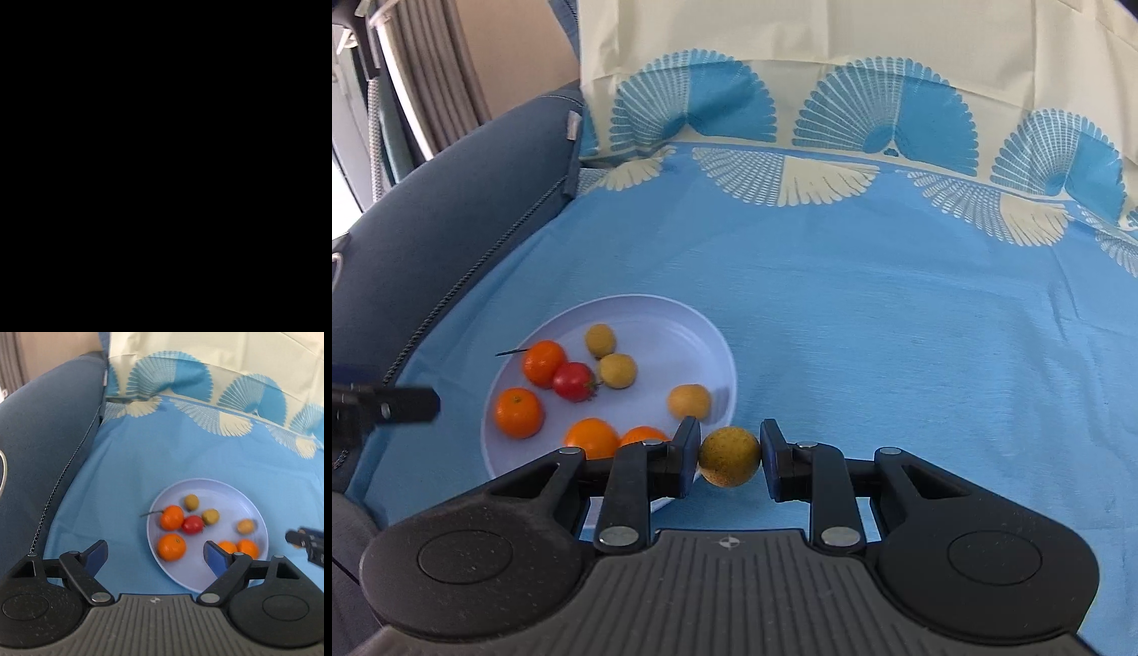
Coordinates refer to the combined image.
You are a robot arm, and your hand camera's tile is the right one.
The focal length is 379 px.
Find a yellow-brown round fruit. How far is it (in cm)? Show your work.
Pixel: (729, 455)
Endpoints: (729, 426), (729, 488)
Apparent size = 488 − 426 = 62 px
Real size ≈ 2.2 cm
Distance from the camera = focal length × real size ÷ apparent size = 379 × 2.2 ÷ 62 = 13.4 cm
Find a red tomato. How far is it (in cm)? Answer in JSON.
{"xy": [573, 380], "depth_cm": 25.8}
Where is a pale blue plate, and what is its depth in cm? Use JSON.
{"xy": [686, 312], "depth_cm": 29.2}
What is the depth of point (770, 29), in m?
0.38
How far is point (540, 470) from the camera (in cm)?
7.9
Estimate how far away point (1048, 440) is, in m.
0.20
